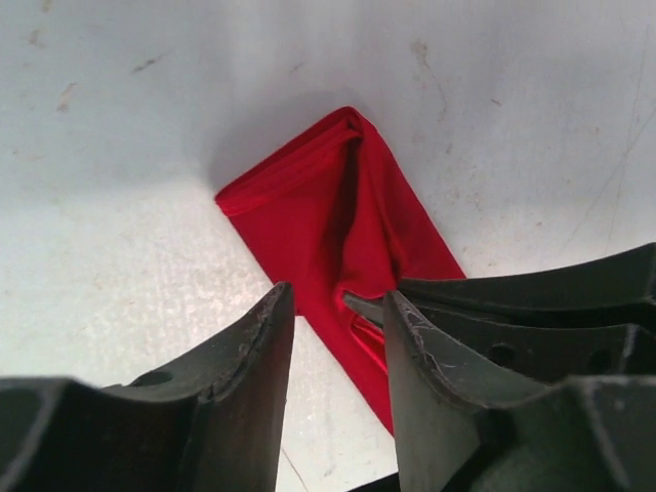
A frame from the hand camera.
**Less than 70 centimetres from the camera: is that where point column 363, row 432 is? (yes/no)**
Yes.

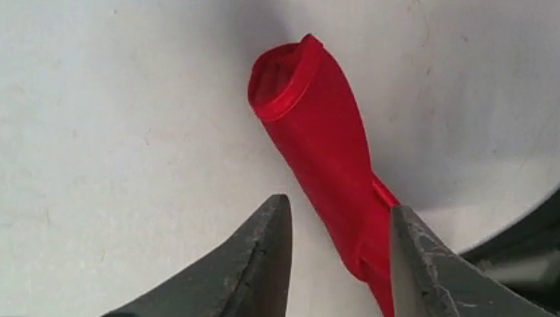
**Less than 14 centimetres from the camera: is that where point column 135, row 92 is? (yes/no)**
No.

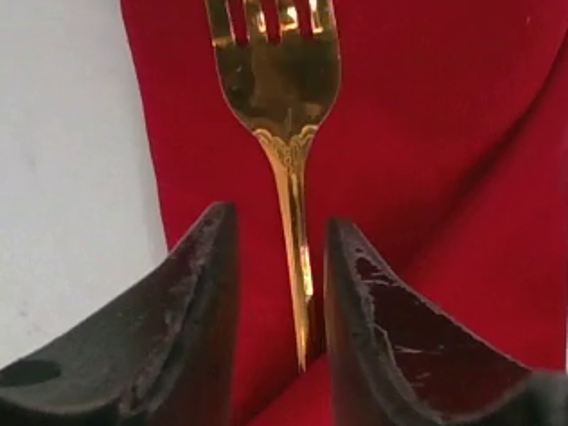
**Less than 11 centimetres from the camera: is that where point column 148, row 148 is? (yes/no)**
No.

